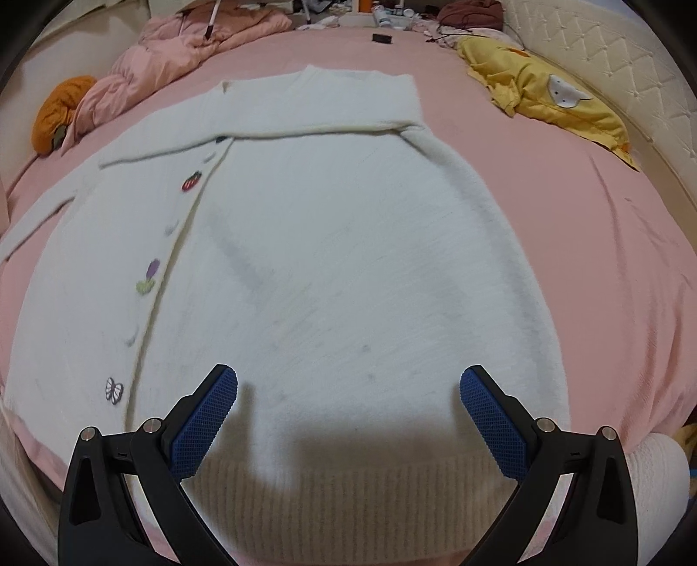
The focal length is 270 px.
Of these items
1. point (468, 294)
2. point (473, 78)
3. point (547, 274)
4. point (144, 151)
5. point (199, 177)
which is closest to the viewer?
point (468, 294)

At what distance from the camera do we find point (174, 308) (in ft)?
0.45

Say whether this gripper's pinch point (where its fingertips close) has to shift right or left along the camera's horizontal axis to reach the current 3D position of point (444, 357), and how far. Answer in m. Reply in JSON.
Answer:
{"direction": "right", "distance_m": 0.048}

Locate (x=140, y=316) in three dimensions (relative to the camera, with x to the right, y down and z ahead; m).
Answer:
(-0.131, 0.016, 0.132)

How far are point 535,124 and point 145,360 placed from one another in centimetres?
58.9

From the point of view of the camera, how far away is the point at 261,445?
10.5 centimetres

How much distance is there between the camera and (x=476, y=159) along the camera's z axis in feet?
0.74

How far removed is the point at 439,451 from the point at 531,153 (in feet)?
1.15

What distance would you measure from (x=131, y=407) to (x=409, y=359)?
0.16m

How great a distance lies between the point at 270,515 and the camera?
0.09 meters

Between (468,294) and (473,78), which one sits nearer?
(468,294)

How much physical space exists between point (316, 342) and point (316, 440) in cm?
4.8

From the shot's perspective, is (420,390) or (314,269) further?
(314,269)

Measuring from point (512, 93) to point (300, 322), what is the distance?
1.671 feet

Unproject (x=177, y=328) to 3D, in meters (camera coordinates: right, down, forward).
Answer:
(-0.098, 0.021, 0.131)

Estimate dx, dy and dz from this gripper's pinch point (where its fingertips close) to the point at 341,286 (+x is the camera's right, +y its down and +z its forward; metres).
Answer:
(-0.004, -0.039, 0.016)

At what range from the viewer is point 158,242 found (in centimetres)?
16.2

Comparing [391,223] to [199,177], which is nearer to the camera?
[391,223]

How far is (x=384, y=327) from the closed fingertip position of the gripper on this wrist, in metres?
0.03

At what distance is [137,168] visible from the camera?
0.22 metres

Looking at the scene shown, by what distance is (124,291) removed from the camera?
14.3 cm

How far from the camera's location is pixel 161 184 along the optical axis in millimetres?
198

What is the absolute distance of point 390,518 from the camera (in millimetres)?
88

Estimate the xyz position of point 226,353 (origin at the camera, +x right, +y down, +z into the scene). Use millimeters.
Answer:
(-62, 32, 126)

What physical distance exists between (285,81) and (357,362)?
1.411 ft

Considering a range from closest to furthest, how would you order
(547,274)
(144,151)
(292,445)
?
(292,445) → (547,274) → (144,151)

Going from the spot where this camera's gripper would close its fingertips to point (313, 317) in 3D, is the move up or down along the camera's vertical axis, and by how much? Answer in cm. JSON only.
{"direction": "up", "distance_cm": 2.3}
